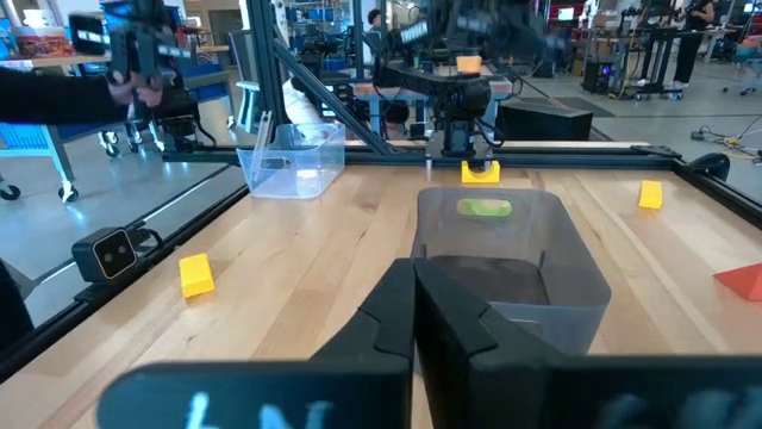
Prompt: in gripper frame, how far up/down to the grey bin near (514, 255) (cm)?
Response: 13.7 cm down

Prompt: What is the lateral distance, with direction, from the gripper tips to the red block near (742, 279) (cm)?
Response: 32.7 cm to the right

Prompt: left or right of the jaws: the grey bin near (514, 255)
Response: right

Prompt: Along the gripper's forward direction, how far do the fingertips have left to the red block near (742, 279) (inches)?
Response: 8.6 in

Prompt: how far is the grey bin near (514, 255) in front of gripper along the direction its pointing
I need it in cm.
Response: 28.7 cm

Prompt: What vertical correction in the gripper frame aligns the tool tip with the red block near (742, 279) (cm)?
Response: 12.7 cm down

